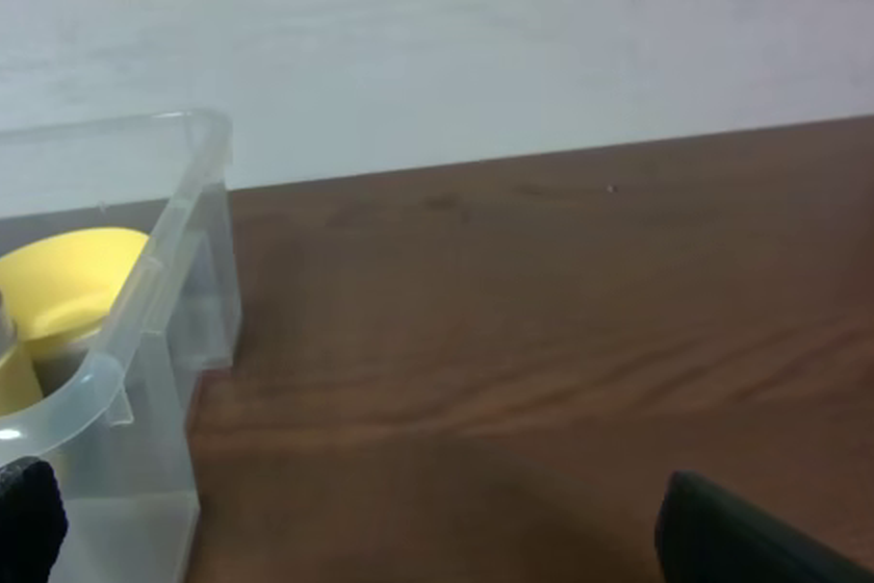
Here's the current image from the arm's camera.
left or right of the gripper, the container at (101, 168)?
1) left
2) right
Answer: 1
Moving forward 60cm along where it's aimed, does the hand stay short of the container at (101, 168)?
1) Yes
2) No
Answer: 2
